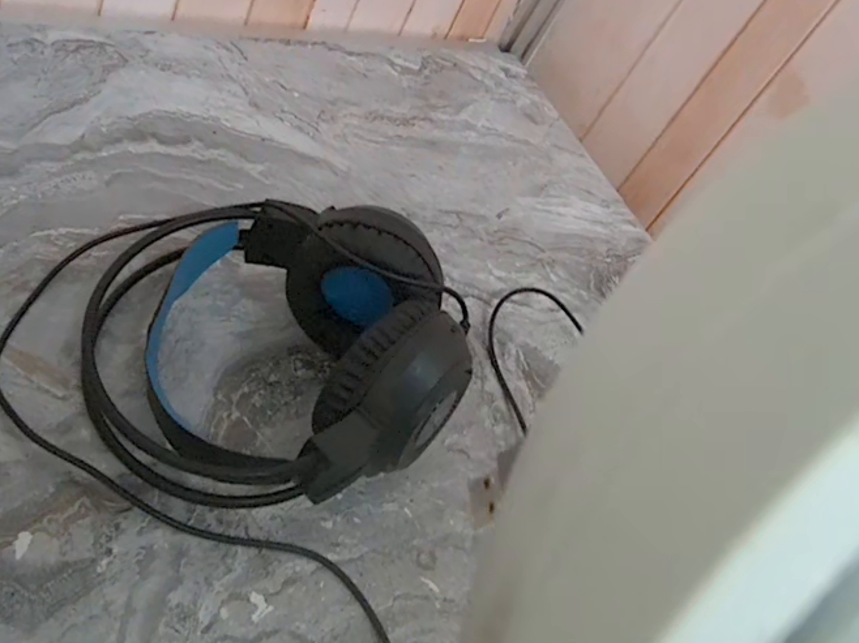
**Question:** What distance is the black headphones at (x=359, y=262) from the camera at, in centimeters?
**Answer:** 53 centimeters

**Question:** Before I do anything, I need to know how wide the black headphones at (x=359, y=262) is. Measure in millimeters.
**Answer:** 219 millimeters

